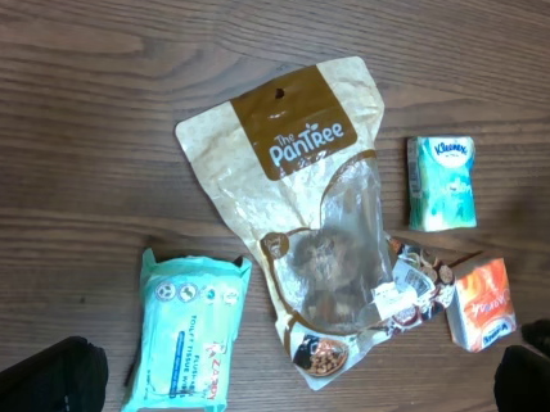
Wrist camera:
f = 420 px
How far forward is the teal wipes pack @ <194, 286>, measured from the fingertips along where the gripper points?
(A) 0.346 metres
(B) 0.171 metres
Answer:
(B)
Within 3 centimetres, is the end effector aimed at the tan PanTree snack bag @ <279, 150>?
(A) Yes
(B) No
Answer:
(A)
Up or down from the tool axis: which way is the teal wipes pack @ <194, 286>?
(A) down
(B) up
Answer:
(A)
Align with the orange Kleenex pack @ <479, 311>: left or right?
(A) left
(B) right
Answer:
(B)
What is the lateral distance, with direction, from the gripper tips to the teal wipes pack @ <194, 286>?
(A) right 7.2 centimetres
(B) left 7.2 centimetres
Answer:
(B)
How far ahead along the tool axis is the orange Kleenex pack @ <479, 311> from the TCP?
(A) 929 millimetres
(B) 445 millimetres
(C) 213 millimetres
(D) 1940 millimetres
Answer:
(C)
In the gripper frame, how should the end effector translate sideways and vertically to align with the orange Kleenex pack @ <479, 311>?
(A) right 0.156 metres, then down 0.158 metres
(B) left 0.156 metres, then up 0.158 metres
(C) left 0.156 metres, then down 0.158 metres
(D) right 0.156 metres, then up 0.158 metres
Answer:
(A)
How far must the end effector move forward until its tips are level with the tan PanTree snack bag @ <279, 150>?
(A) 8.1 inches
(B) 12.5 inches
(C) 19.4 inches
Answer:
(A)
